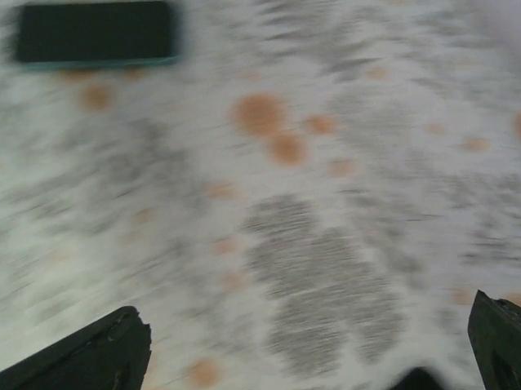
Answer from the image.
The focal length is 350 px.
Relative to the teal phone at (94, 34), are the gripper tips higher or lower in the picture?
lower
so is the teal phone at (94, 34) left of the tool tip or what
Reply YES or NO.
YES
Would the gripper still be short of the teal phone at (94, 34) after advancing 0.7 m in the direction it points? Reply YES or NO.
NO
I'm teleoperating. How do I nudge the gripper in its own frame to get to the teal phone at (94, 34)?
left: 0.203 m; up: 0.071 m; forward: 0.270 m
